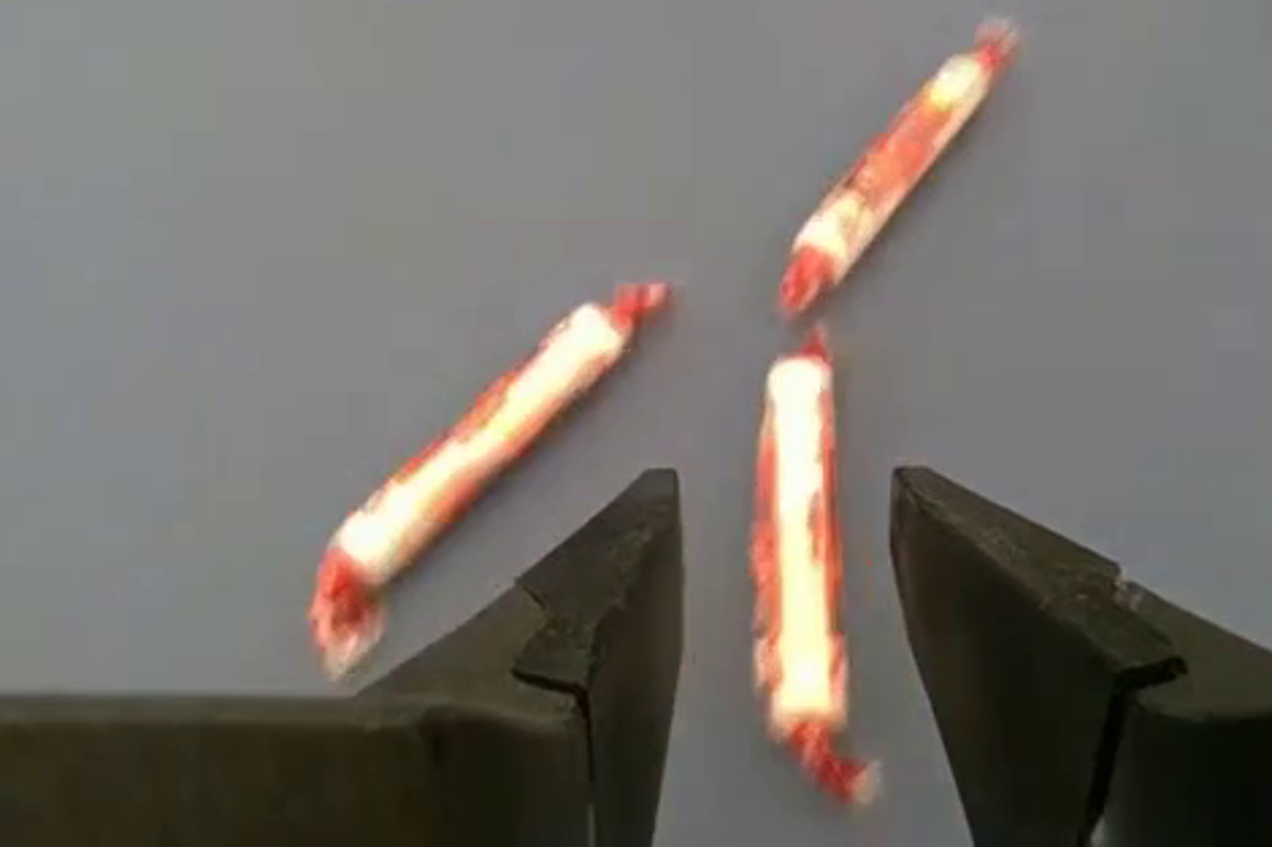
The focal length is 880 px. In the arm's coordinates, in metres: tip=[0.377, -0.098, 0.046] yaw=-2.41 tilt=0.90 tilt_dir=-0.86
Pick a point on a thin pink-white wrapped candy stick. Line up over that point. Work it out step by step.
Thin pink-white wrapped candy stick: pixel (791, 550)
Going straight down, the gripper lands at: (754, 615)
Error right in the picture ≈ 0.006 m
Error up in the picture ≈ 0.010 m
Picture right, in the arm's axes = (cos(yaw), sin(yaw)) = (cos(-2.41), sin(-2.41)) = (-0.744, -0.668)
Picture up, in the arm's axes = (-sin(yaw), cos(yaw)) = (0.668, -0.744)
Move = error right × picture right + error up × picture up = 0.006 × (-0.744, -0.668) + 0.010 × (0.668, -0.744) = (0.002, -0.011) m
New position = tip + move = (0.377, -0.098) + (0.002, -0.011) = (0.379, -0.109) m
Distance to move = √(0.002² + (-0.011)²) = 0.011 m
Lined up before moving (within 0.02 m)? 0.011 < 0.02, so yes
